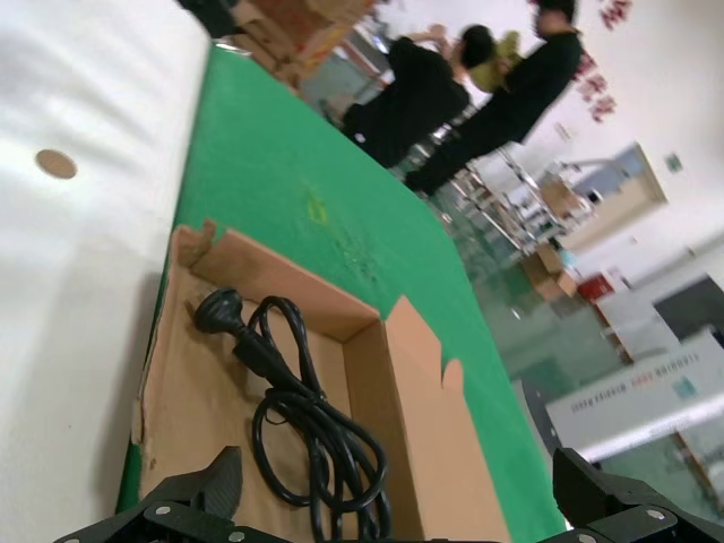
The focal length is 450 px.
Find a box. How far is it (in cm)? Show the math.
Location: (551, 282)
Endpoints: (534, 253), (562, 295)
Apparent size = √((562 - 534)² + (295 - 253)²) = 50 px
Real size ≈ 59.3 cm
Depth = focal length × real size / apparent size = 450 × 59.3 / 50 = 533.7 cm
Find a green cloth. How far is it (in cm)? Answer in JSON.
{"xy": [273, 172], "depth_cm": 55.0}
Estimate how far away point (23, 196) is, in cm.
28.9
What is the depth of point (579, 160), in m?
5.25
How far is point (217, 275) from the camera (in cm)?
35.2
